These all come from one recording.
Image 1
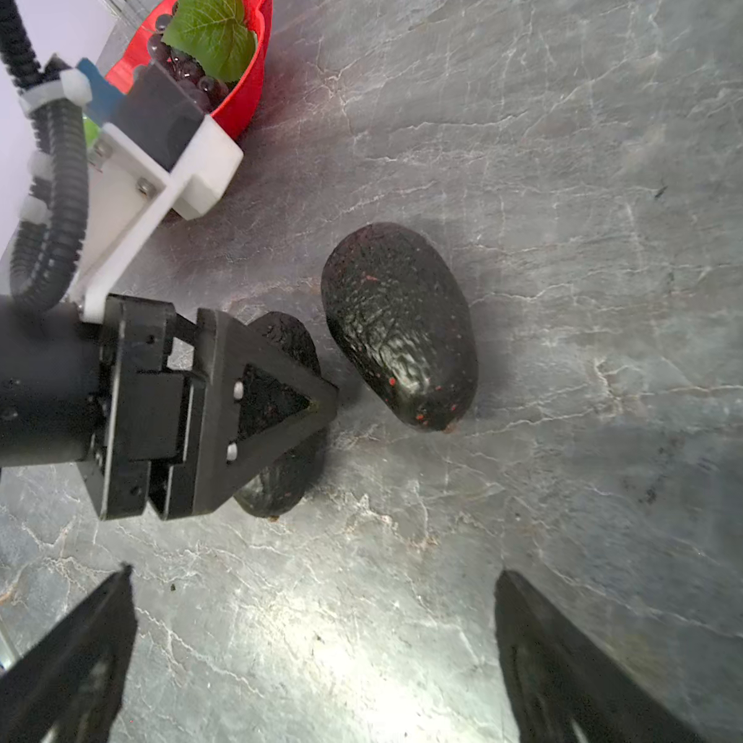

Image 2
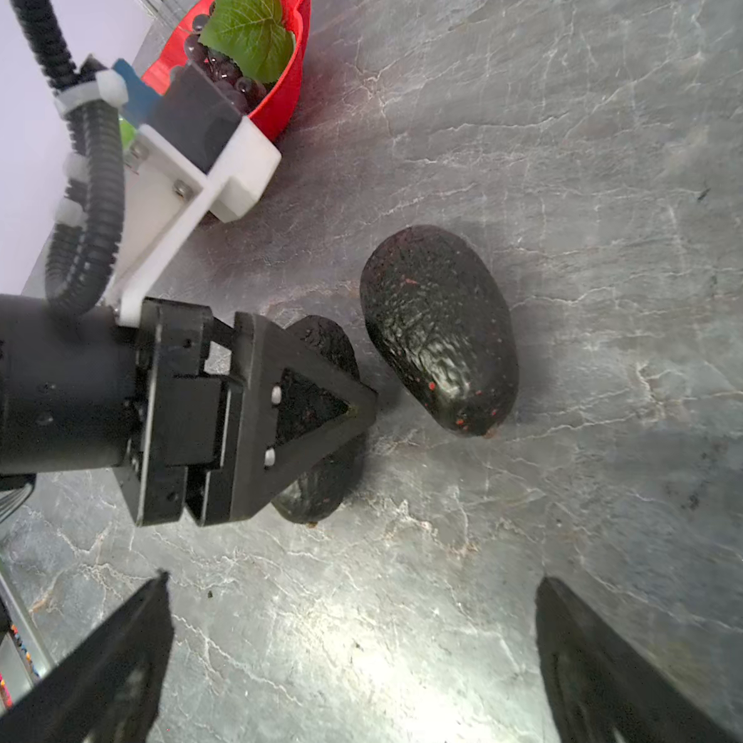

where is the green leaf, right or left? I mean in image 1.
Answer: left
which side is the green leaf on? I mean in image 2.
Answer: left
